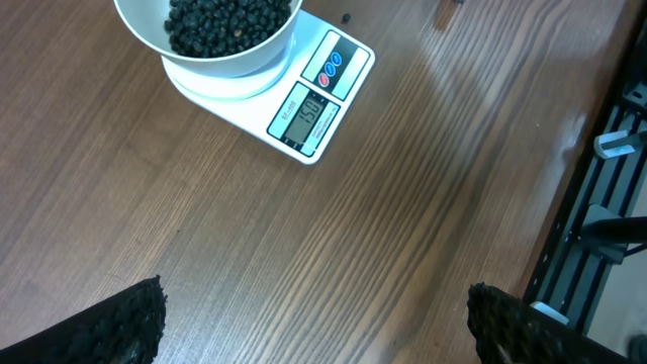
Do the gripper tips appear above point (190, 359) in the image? yes
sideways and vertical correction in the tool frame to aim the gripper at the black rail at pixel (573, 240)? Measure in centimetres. 26.4 cm right and 13.3 cm down
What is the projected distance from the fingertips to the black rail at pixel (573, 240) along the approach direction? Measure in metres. 0.212 m
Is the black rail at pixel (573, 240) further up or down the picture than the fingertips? up
